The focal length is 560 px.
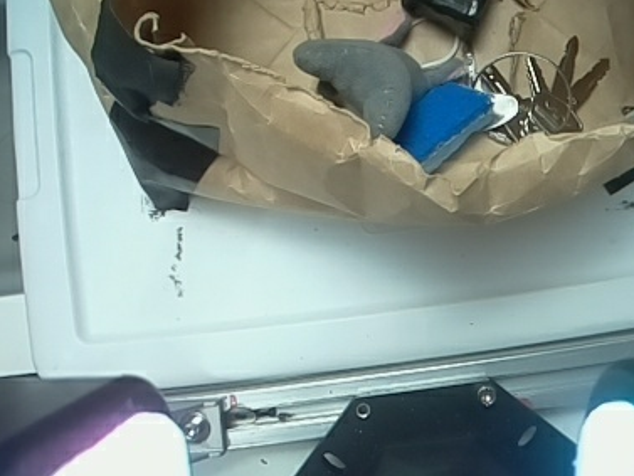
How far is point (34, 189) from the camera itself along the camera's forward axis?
305mm

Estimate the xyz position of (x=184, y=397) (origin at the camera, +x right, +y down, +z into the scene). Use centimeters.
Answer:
(-6.9, 8.2, 29.2)

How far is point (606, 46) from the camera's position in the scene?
0.902 feet

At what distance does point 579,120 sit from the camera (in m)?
0.273

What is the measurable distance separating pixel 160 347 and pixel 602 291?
230 millimetres

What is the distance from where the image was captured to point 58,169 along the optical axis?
0.303m

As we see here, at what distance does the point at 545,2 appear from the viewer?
0.919 ft

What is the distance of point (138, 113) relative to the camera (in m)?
0.197

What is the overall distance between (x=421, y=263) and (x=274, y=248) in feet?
0.249

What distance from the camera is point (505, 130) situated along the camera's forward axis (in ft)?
0.910

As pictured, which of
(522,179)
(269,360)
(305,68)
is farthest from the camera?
(269,360)

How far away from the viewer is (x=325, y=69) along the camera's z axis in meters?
0.246

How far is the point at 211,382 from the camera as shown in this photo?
29.3 cm

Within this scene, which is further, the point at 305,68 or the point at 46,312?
the point at 46,312

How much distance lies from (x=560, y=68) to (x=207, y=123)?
0.194 meters

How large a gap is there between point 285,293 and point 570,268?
14.8 centimetres

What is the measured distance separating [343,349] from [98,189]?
15.6 cm

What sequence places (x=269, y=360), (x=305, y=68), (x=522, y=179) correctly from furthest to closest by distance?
(x=269, y=360) > (x=305, y=68) > (x=522, y=179)

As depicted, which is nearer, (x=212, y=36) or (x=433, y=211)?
(x=433, y=211)

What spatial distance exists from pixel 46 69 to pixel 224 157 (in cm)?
15.2

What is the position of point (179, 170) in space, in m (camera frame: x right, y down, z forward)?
(-0.059, -0.029, 0.239)

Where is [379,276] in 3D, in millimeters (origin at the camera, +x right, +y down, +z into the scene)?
(32, 20, 285)

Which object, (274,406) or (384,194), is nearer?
(384,194)
